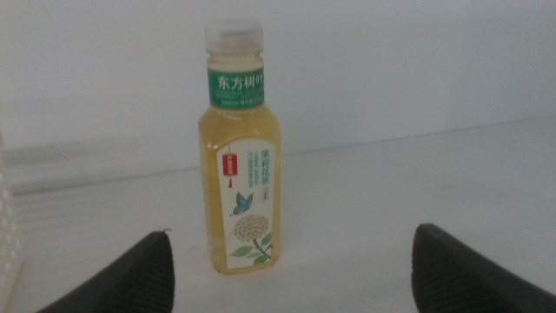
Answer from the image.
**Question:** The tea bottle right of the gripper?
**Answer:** no

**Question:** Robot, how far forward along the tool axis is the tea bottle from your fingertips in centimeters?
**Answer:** approx. 16.7 centimeters

